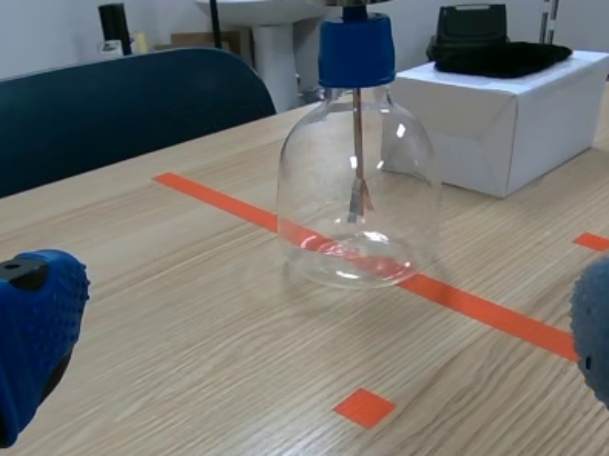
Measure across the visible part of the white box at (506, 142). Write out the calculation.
Actual size ≈ 7.9 cm
Endpoints: (501, 81), (510, 191)
Apparent size = sqrt((510 - 501)^2 + (191 - 81)^2) = 110 px
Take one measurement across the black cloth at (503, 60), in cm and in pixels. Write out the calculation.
Actual size ≈ 9.3 cm
Endpoints: (438, 60), (561, 60)
Apparent size = 561 - 438 = 123 px
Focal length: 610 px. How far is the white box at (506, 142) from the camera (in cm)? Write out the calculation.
Depth = focal length * actual size / apparent size = 610 * 7.9 / 110 = 43.8 cm
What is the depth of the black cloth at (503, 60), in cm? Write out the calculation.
Depth = focal length * actual size / apparent size = 610 * 9.3 / 123 = 46.1 cm
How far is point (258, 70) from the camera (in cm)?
242.0
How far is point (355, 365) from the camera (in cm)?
28.6
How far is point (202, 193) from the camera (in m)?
0.487
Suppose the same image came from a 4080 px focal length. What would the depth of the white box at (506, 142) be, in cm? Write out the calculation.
Depth = focal length * actual size / apparent size = 4080 * 7.9 / 110 = 293.0 cm
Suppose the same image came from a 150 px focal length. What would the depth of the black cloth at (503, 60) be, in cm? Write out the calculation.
Depth = focal length * actual size / apparent size = 150 * 9.3 / 123 = 11.3 cm
